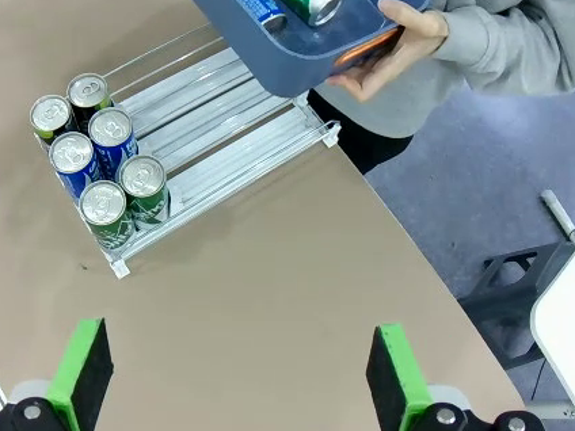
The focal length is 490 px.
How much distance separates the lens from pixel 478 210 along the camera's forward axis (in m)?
1.83

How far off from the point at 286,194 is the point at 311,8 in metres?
0.29

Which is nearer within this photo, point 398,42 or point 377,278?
point 398,42

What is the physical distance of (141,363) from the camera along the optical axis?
0.59 m

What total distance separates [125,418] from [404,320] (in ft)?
1.32

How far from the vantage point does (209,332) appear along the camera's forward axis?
615 millimetres

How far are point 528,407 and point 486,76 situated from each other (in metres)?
0.80

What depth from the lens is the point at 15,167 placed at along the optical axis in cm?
62.8

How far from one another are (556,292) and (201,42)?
2.398 ft

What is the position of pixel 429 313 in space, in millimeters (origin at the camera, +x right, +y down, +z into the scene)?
(208, 143, 683)

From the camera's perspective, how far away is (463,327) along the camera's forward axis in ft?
2.25

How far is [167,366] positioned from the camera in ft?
1.94

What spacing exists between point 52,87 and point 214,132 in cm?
27.0

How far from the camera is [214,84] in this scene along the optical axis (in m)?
0.72

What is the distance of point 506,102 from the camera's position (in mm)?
2028

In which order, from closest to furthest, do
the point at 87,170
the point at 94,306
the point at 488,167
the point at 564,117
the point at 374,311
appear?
the point at 87,170
the point at 94,306
the point at 374,311
the point at 488,167
the point at 564,117

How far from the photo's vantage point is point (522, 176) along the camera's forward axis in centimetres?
193.0

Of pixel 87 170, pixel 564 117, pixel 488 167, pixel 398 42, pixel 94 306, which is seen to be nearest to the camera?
pixel 398 42

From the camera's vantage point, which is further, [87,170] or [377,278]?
[377,278]

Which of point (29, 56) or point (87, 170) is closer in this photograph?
point (87, 170)

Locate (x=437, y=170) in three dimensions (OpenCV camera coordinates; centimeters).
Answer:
(58.9, -17.3, 184.7)

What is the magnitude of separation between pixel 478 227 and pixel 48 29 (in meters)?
1.63

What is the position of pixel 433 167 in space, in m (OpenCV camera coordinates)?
(0.572, -0.183, 1.845)
